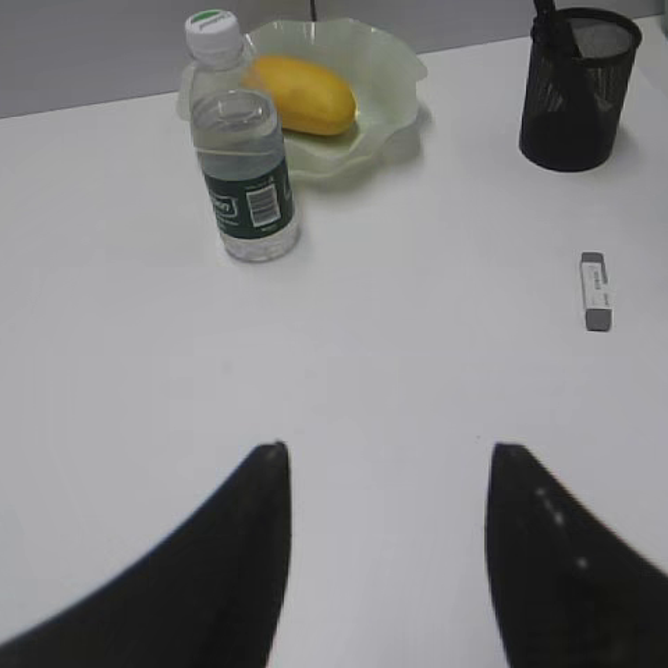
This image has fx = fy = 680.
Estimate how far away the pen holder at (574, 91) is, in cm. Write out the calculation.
Physical size ≈ 7.3 cm
Edges: (529, 76), (622, 102)
Apparent size = √((622 - 529)² + (102 - 76)²) = 97 px
Distance = focal length · physical size / apparent size = 680 · 7.3 / 97 = 51.2 cm
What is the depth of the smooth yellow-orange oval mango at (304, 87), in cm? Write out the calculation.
Physical size ≈ 6.1 cm
Edges: (295, 130), (310, 62)
Apparent size = √((310 - 295)² + (130 - 62)²) = 70 px
Distance = focal length · physical size / apparent size = 680 · 6.1 / 70 = 59.3 cm
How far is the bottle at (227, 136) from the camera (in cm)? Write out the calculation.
Physical size ≈ 5.5 cm
Edges: (194, 143), (281, 127)
Apparent size = √((281 - 194)² + (143 - 127)²) = 88 px
Distance = focal length · physical size / apparent size = 680 · 5.5 / 88 = 42.5 cm
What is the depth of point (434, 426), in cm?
40.7
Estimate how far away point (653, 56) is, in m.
0.688
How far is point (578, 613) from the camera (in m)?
0.072
